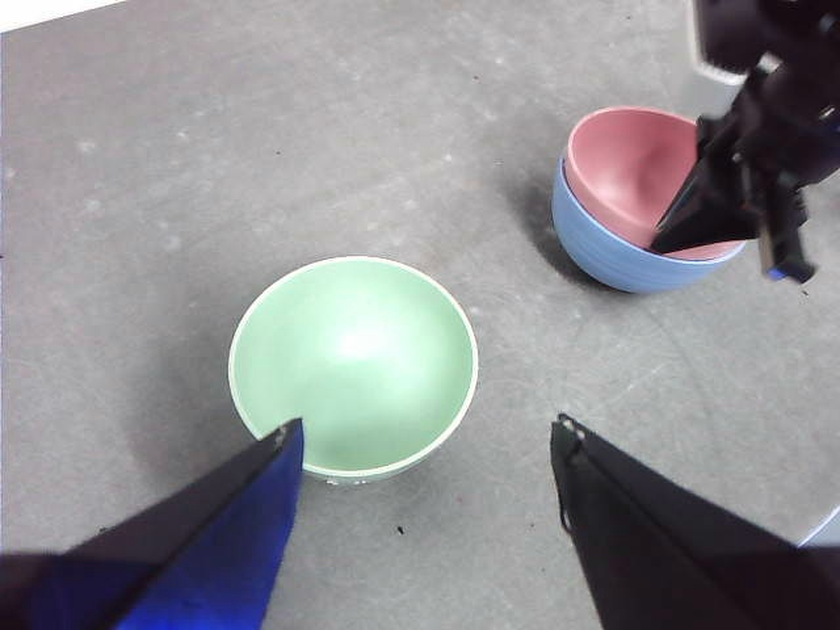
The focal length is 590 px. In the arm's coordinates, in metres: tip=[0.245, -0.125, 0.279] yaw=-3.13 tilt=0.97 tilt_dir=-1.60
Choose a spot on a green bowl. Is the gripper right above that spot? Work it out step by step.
Green bowl: at (357, 347)
Where the gripper would land: (408, 625)
Error right in the picture ≈ -0.041 m
Error up in the picture ≈ 0.175 m
Picture right, in the arm's axes = (cos(yaw), sin(yaw)) = (cos(-3.13), sin(-3.13)) = (-1.000, -0.012)
Picture up, in the arm's axes = (-sin(yaw), cos(yaw)) = (0.012, -1.000)
Move = error right × picture right + error up × picture up = -0.041 × (-1.000, -0.012) + 0.175 × (0.012, -1.000) = (0.043, -0.175) m
Target = tip + move = (0.245, -0.125) + (0.043, -0.175) = (0.288, -0.300) m
Distance to move = √(0.043² + (-0.175)²) = 0.180 m
Lined up (within 0.02 m)? 0.180 ≥ 0.02, so no
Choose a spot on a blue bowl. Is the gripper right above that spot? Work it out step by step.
Blue bowl: at (617, 263)
Where the gripper would land: (408, 625)
Error right in the picture ≈ 0.145 m
Error up in the picture ≈ 0.222 m
Picture right, in the arm's axes = (cos(yaw), sin(yaw)) = (cos(-3.13), sin(-3.13)) = (-1.000, -0.012)
Picture up, in the arm's axes = (-sin(yaw), cos(yaw)) = (0.012, -1.000)
Move = error right × picture right + error up × picture up = 0.145 × (-1.000, -0.012) + 0.222 × (0.012, -1.000) = (-0.142, -0.224) m
Target = tip + move = (0.245, -0.125) + (-0.142, -0.224) = (0.103, -0.349) m
Distance to move = √((-0.142)² + (-0.224)²) = 0.265 m
Lined up (within 0.02 m)? 0.265 ≥ 0.02, so no
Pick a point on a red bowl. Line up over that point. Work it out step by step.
Red bowl: at (631, 156)
Where the gripper would land: (408, 625)
Error right in the picture ≈ 0.179 m
Error up in the picture ≈ 0.340 m
Picture right, in the arm's axes = (cos(yaw), sin(yaw)) = (cos(-3.13), sin(-3.13)) = (-1.000, -0.012)
Picture up, in the arm's axes = (-sin(yaw), cos(yaw)) = (0.012, -1.000)
Move = error right × picture right + error up × picture up = 0.179 × (-1.000, -0.012) + 0.340 × (0.012, -1.000) = (-0.175, -0.342) m
Target = tip + move = (0.245, -0.125) + (-0.175, -0.342) = (0.070, -0.467) m
Distance to move = √((-0.175)² + (-0.342)²) = 0.384 m
Already lined up (within 0.02 m)? 0.384 ≥ 0.02, so no
